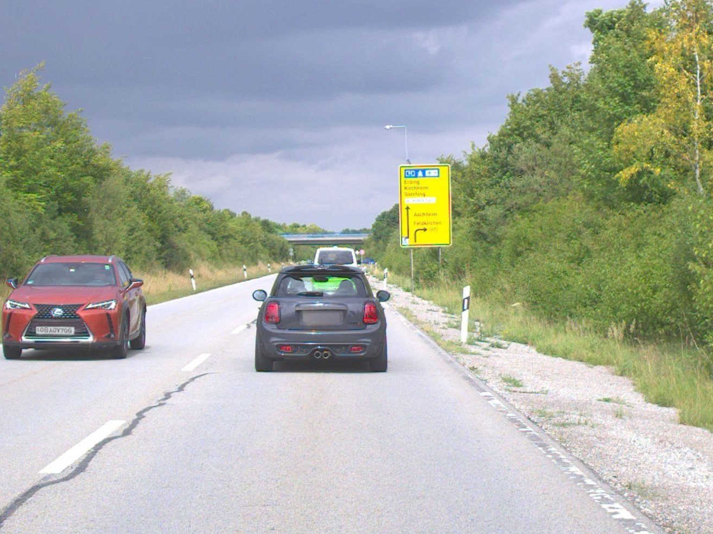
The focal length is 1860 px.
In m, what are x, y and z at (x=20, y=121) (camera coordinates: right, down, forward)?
(-12.73, -5.48, 70.68)

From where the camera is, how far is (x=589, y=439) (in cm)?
1575

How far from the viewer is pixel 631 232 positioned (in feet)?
122

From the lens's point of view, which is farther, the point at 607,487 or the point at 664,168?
the point at 664,168

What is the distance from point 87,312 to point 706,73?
1453 cm

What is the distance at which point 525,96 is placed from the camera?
72.3 m

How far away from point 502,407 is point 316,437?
136 inches

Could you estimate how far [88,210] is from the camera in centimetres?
7009

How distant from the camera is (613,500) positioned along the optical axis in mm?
11304

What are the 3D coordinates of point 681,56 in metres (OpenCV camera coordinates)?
(6.50, -4.18, 37.30)

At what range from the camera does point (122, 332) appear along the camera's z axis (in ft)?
91.7

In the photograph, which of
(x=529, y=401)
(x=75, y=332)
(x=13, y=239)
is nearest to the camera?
(x=529, y=401)

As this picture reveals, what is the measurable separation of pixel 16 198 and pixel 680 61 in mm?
27303

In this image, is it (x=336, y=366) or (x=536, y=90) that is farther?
(x=536, y=90)

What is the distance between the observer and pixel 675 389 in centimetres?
2249

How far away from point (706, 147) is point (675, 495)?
25.8 metres

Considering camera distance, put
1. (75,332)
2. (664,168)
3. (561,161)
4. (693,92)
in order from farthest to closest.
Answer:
1. (561,161)
2. (664,168)
3. (693,92)
4. (75,332)

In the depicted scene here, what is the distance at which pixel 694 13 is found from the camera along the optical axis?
37.1m

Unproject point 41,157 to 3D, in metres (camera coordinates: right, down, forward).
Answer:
(-11.23, -3.89, 66.45)

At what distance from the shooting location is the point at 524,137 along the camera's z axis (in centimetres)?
7185

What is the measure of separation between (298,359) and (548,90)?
47928 millimetres

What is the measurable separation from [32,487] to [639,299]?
21249 mm
